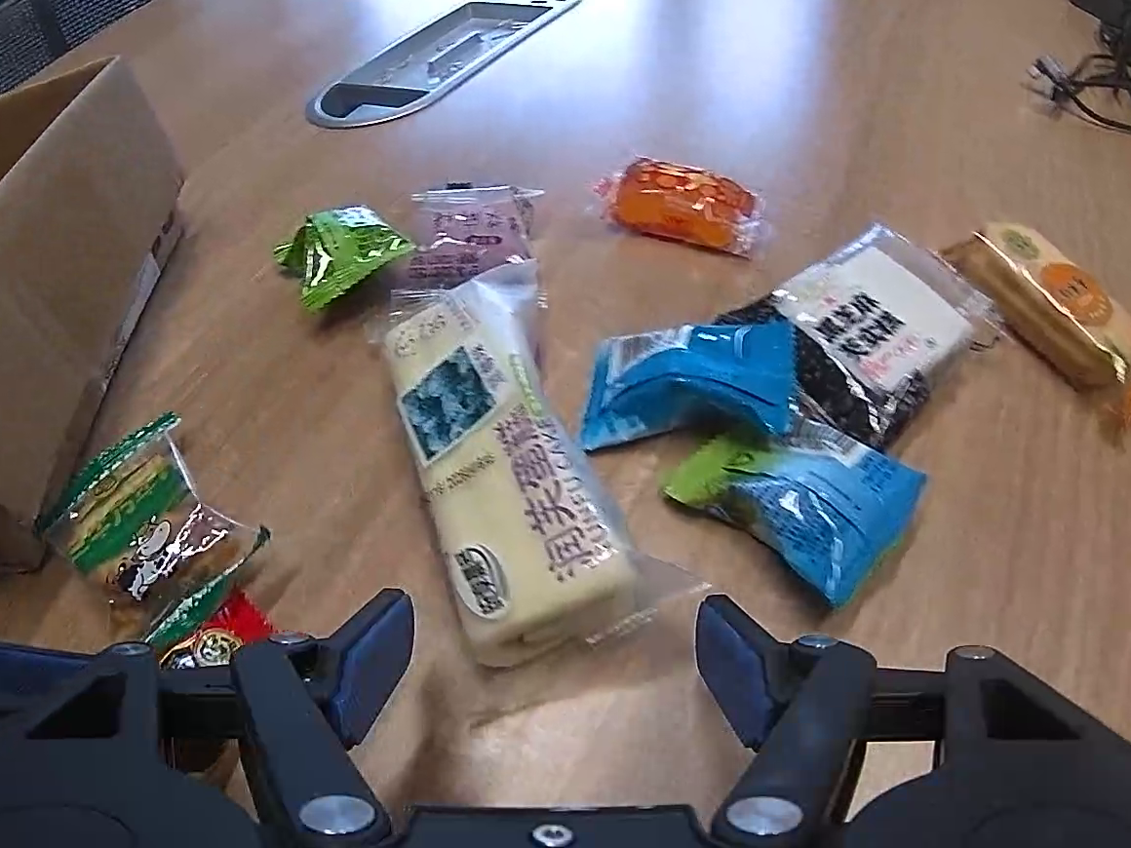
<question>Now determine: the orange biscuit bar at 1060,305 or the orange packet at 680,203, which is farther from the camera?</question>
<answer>The farther one is the orange packet.</answer>
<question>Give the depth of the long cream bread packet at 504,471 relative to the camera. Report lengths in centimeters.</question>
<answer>Estimated at 18.2cm.</answer>
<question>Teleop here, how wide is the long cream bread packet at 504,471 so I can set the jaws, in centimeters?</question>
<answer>That'd be about 4.2cm.</answer>
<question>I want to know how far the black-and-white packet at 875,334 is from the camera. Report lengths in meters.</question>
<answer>It's roughly 0.215m from the lens.</answer>
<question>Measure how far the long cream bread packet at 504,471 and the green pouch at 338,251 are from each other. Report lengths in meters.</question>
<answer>roughly 0.129m</answer>
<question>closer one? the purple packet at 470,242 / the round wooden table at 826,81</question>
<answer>Should be the purple packet.</answer>
